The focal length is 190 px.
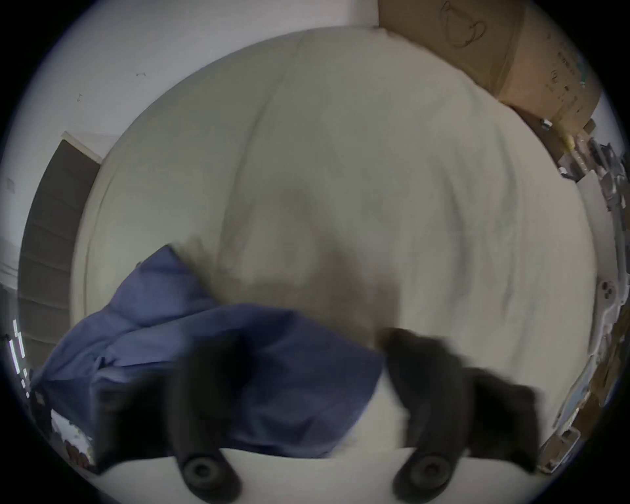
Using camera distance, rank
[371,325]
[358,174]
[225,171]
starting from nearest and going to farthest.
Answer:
[371,325] < [358,174] < [225,171]

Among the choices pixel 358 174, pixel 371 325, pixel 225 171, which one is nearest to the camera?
pixel 371 325

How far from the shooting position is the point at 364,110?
5.66 inches

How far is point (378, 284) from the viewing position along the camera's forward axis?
0.106 metres

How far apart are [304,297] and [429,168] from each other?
0.135m

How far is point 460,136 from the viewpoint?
0.403 feet

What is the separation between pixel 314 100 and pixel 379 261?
18.0cm

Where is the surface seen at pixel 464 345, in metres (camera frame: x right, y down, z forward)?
(0.099, 0.062, 0.087)

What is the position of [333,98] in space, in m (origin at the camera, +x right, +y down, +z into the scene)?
(0.020, -0.164, 0.154)

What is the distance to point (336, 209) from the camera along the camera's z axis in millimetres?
122

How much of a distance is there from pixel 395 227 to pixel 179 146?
0.277 metres

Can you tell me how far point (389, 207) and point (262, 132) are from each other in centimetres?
14.0

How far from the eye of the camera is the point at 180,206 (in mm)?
150

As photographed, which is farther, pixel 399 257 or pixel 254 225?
pixel 254 225

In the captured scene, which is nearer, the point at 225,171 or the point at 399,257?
the point at 399,257

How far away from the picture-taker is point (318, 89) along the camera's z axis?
0.164 meters

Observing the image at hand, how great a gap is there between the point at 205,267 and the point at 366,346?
127 mm

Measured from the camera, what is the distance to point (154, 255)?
0.130 meters

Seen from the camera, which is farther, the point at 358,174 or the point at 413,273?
the point at 358,174

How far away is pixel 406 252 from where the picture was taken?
0.355 ft

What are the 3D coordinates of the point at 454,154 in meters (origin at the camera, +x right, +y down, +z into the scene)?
(0.123, -0.087, 0.119)

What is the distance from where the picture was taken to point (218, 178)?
0.486 ft

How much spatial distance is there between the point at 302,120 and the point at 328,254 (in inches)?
5.30
